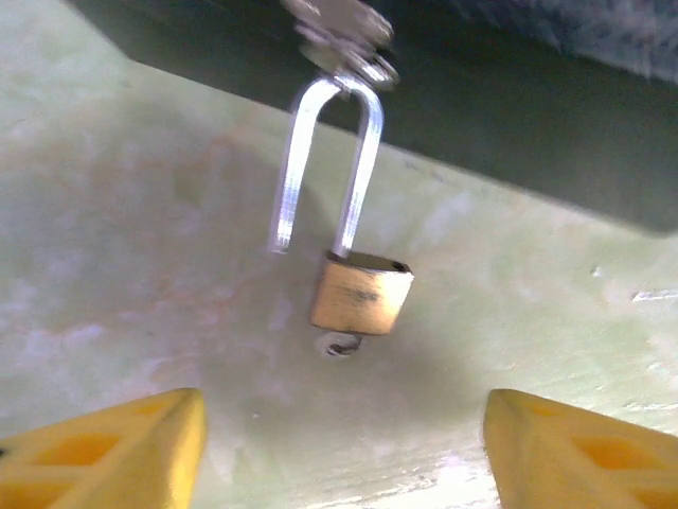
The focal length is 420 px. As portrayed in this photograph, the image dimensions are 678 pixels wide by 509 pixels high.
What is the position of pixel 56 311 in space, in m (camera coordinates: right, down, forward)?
(-0.118, 0.024, 0.173)

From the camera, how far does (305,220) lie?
163mm

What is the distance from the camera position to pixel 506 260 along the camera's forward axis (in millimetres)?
152

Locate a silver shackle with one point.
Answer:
[360, 177]

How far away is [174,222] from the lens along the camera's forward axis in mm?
170

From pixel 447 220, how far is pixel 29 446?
13.5 cm

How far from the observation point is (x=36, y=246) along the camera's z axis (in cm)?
17.7

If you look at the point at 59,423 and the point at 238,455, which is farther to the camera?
the point at 238,455

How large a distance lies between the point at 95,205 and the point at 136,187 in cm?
2.0

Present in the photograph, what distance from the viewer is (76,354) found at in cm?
17.0

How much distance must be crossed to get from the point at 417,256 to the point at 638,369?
0.278 ft

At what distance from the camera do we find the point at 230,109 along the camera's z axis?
0.566 feet

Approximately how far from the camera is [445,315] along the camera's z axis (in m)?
0.153

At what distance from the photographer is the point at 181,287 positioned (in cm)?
16.7

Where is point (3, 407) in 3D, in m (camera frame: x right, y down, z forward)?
(-0.139, 0.064, 0.171)

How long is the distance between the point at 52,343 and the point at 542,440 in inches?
7.26

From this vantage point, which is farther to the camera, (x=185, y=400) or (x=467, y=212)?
(x=467, y=212)
